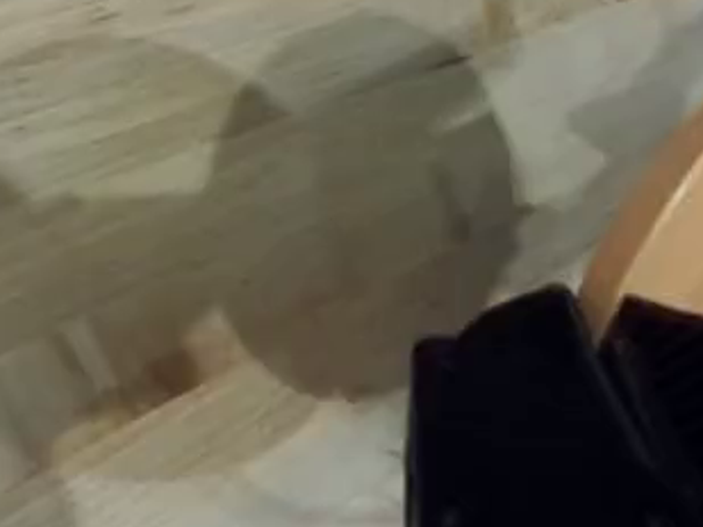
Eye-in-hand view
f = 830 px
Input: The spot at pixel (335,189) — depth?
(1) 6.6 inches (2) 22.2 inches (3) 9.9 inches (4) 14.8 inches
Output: 4
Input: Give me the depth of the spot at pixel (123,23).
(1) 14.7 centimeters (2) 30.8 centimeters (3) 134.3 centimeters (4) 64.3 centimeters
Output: 2
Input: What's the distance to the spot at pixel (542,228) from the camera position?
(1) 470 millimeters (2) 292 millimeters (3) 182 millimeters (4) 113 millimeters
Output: 1
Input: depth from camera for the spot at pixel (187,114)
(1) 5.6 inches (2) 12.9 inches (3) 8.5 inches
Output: 2
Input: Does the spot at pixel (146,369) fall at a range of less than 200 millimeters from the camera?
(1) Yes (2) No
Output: 2
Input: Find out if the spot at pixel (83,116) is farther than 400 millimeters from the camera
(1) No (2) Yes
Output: 1
